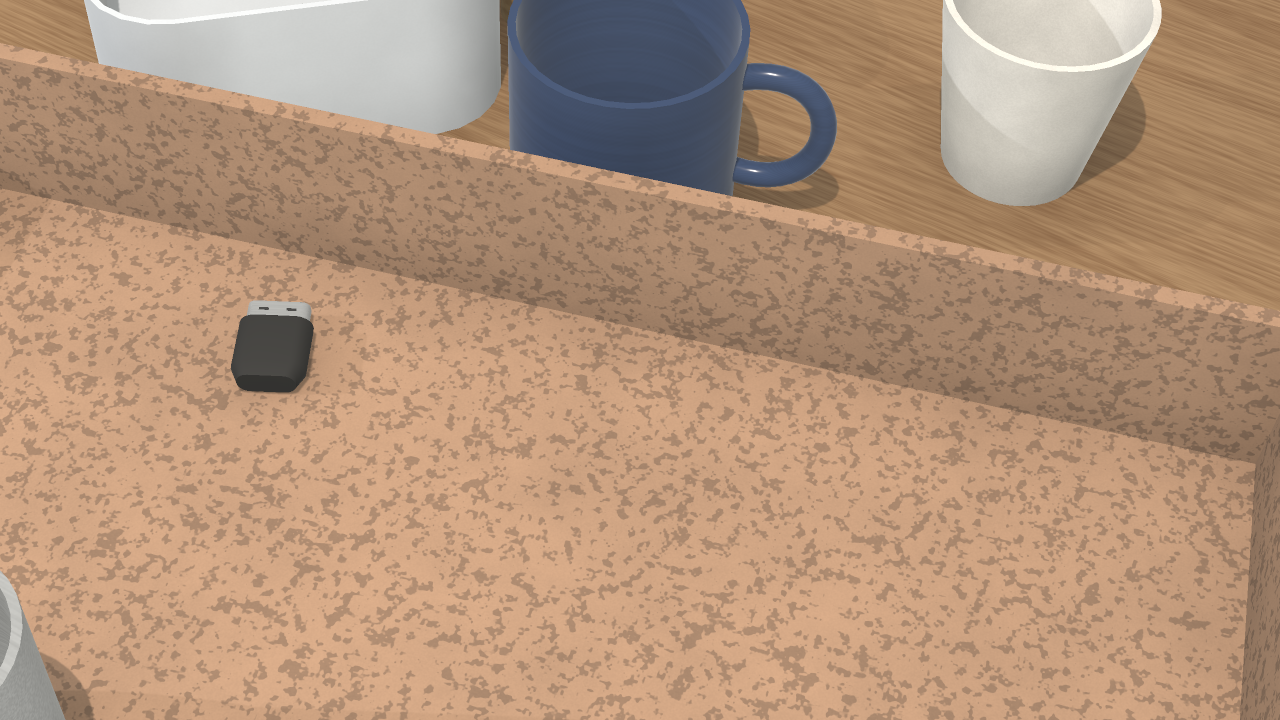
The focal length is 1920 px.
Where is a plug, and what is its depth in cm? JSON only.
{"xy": [273, 346], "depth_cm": 69.5}
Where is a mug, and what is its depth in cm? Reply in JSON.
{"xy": [646, 71], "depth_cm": 77.8}
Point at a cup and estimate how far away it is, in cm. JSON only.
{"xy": [1030, 106], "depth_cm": 72.3}
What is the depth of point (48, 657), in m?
0.624
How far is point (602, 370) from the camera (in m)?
0.709
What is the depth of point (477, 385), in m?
0.702
